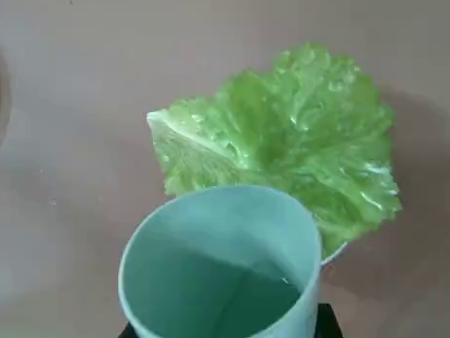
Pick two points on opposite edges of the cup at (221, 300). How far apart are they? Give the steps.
Physical size ≈ 6.0 cm
Edges: (120, 300), (316, 300)
Apparent size = 316 − 120 = 196 px
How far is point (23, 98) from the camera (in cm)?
46.0
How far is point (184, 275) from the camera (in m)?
0.15
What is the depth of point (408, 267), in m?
0.23
